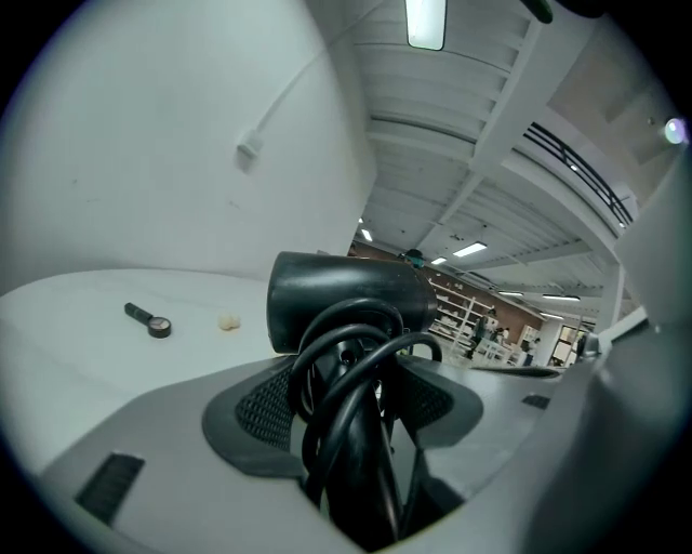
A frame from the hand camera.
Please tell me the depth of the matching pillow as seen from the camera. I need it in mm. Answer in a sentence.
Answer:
I can't answer that: there isn't a matching pillow in the photo.
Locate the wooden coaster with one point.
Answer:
I can't spot any wooden coaster.
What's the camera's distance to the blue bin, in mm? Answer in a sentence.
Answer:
I can't spot any blue bin.
What depth would a depth sensor at the camera report for point (306, 262), in mm? Tell me briefly.
Answer:
94 millimeters.
Point to the hair dryer, then give the depth in mm.
Answer:
(346, 299), 91 millimeters
